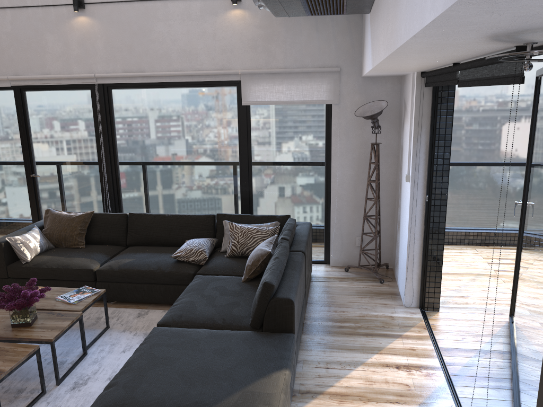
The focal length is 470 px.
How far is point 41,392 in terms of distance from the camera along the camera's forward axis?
10.1 ft

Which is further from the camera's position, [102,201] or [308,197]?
[102,201]

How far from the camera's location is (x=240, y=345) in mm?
2946

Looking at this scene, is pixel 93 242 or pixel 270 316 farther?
pixel 93 242

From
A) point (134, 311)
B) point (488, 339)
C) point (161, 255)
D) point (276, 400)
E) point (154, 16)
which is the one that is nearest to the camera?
point (276, 400)

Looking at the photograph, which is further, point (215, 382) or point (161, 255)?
point (161, 255)

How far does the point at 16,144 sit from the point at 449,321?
5122 mm

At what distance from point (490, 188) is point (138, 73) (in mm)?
4457

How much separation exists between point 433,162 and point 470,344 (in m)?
1.48

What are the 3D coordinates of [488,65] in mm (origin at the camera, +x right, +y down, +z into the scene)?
(1002, -671, 2169)

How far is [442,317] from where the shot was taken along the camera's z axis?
13.5ft

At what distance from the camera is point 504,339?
3746 mm

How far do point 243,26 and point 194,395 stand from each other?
12.2ft

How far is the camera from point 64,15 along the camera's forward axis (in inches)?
200

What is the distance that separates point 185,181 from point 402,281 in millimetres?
2633

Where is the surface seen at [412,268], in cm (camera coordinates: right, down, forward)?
(125, 51, 418)

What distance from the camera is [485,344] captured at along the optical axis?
3.67 m

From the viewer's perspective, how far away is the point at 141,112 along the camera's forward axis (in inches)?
208

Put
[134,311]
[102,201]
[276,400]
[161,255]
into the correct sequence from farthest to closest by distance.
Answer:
1. [102,201]
2. [161,255]
3. [134,311]
4. [276,400]

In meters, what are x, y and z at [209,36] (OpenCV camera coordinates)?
(-0.65, -1.82, 4.91)

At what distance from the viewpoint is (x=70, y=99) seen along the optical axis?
537 centimetres

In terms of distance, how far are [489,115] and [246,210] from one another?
1491 inches

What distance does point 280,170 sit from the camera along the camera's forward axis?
206 inches
